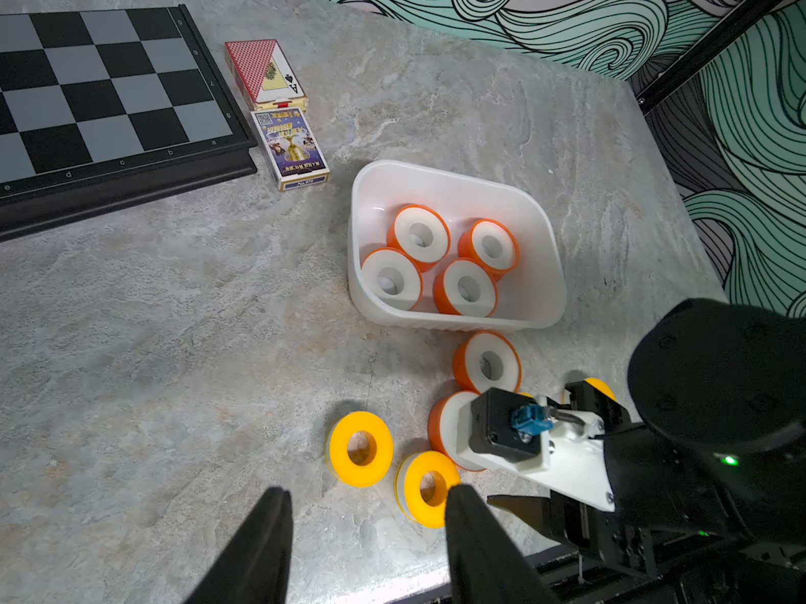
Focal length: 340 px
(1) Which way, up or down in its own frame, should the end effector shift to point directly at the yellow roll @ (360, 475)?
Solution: down
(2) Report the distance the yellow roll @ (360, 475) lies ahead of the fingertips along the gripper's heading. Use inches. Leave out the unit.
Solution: 5.6
